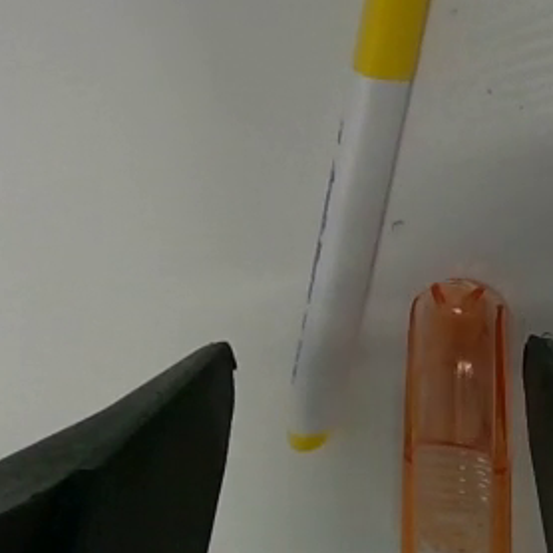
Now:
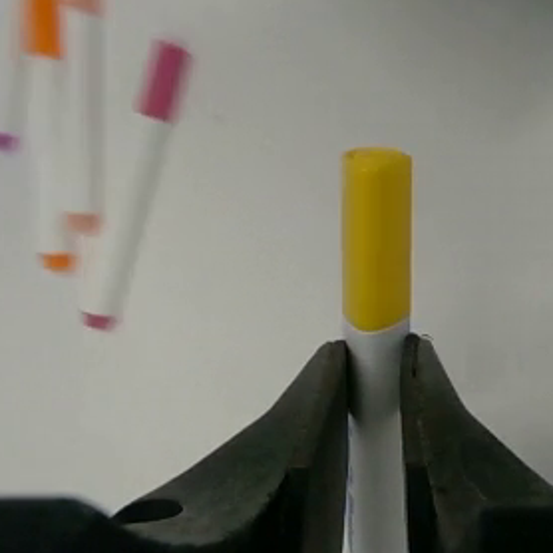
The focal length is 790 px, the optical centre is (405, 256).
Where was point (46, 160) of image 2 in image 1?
out of view
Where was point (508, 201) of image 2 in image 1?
[208, 25]
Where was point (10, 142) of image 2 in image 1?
out of view
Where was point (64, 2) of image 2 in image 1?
out of view
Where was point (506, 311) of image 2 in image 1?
[233, 189]
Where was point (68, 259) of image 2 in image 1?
out of view
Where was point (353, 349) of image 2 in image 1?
on the gripper
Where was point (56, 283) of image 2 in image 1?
out of view
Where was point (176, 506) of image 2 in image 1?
on the gripper
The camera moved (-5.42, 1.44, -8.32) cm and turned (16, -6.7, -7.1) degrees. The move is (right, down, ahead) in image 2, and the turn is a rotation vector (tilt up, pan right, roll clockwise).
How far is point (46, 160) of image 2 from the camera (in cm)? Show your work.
In image 1: out of view, so can't triangulate
Depth: about 34.9 cm
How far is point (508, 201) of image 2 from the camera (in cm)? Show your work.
In image 1: (208, 25)
Lens distortion: small
Corrected for the turn = (208, 25) rotated by (-16, 6.7, 7.1) degrees = (325, 238)
Parallax in x = 325 - 508 = -183 px
Pixels from centre = 325 - 405 = -80 px
Depth = (focal length * move right - pixels from centre * move ahead) / parallax = (790 * (-5.42) - (-80) * (-8.32)) / (-183) = (-4281.8 - 665.6) / (-183) = -4947.4 / (-183) = 27.0 cm
